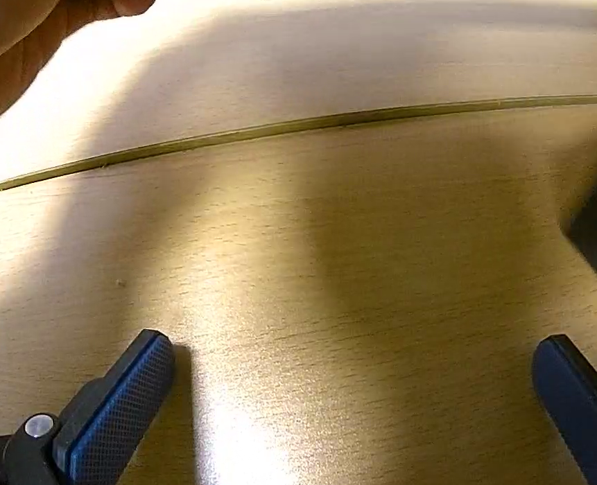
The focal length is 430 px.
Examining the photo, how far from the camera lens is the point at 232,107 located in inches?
7.30

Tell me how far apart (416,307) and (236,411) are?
2.53 inches

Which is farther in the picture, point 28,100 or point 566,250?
point 28,100

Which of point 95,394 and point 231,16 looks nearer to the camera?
point 95,394

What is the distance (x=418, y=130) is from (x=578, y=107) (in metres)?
0.086

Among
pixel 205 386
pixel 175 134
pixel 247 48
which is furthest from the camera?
pixel 247 48

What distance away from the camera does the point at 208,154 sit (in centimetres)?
17.3

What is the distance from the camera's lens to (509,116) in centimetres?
16.4

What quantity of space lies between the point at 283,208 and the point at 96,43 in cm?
19.7

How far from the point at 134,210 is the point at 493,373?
14.2 centimetres

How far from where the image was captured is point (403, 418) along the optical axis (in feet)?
0.372

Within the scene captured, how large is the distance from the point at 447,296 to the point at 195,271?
8.5 cm

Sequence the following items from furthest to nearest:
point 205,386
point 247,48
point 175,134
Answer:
point 247,48 > point 175,134 > point 205,386

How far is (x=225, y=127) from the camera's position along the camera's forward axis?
0.589ft

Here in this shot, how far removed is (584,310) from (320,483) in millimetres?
102

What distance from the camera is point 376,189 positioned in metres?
0.153

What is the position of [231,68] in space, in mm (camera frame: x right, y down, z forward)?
(-36, -87, 202)

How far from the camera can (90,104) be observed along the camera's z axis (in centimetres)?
20.3

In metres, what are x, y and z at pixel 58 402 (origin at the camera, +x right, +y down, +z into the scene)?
(-0.084, 0.056, 0.124)

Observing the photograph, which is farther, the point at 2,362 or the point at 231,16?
the point at 231,16

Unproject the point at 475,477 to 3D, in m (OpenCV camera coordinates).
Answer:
(0.048, 0.068, 0.101)

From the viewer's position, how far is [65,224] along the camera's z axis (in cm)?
16.3

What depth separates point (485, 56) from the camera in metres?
0.188
